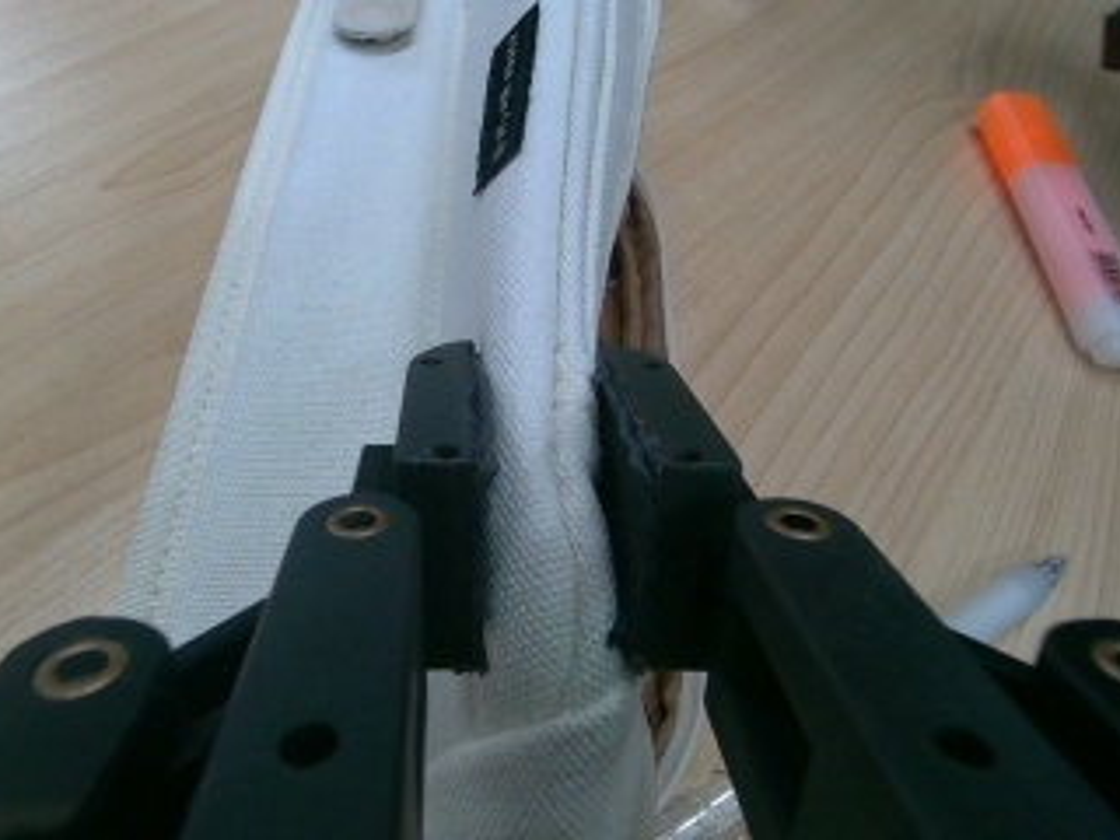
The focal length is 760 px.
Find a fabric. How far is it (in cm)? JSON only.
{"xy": [379, 264], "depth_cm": 19.9}
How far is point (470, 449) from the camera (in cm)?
8.4
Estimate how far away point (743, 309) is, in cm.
23.3
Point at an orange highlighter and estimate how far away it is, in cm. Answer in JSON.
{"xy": [1111, 320], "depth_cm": 24.2}
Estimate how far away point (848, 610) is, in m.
0.063
